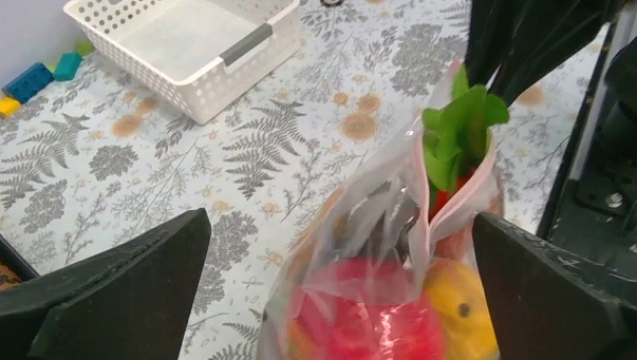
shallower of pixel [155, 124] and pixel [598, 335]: pixel [598, 335]
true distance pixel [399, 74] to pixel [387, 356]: 48.7 centimetres
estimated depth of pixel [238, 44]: 56.3 centimetres
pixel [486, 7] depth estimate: 19.4 centimetres
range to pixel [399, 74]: 61.5 centimetres
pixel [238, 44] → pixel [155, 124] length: 16.1 centimetres
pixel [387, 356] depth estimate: 18.8 centimetres
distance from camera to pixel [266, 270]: 47.6 centimetres
